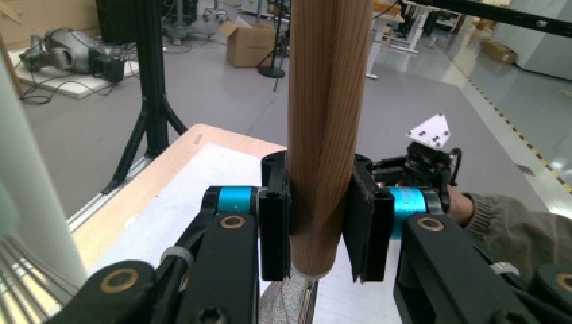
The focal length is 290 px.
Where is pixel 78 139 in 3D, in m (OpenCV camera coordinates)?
(-1.129, -0.119, 1.582)

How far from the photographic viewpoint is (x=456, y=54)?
17.728ft

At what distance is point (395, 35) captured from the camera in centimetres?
495.1

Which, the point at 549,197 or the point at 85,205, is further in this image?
the point at 549,197

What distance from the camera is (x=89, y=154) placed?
59.01 inches

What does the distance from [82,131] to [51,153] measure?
0.227 meters

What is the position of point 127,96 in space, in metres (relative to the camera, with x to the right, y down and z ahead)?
(-1.114, -0.456, 2.042)

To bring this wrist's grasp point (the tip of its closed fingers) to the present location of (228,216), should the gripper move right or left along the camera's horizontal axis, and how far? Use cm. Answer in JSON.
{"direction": "left", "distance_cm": 2.4}

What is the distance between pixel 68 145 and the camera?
1.531 meters

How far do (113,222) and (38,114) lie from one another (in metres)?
1.739

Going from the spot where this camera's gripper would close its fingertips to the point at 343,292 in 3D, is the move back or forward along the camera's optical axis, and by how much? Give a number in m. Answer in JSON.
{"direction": "forward", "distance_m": 0.318}

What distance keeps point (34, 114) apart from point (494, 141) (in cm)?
349.1

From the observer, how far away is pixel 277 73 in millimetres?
2893

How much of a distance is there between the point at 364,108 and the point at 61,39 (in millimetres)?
2388

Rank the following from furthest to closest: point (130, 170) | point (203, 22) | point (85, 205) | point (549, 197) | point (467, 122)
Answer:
point (203, 22)
point (467, 122)
point (549, 197)
point (130, 170)
point (85, 205)

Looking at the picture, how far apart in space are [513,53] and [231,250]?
663.1 cm

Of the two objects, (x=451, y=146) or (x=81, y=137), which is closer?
(x=81, y=137)

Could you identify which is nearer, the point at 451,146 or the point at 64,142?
the point at 64,142

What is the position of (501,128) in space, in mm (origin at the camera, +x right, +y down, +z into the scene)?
(2164, -329, 2924)

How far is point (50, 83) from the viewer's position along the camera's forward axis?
1.931 meters

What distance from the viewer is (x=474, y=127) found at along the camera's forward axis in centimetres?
279.7

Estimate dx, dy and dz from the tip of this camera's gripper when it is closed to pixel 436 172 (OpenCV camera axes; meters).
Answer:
(0.216, 0.008, 0.325)

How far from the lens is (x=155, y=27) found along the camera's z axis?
1.187 meters

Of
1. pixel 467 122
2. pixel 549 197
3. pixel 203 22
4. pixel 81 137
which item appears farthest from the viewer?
pixel 203 22

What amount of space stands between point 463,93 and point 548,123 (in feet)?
3.110

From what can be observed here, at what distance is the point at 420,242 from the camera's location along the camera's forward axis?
0.210ft

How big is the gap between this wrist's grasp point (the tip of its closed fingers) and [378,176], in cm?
37.9
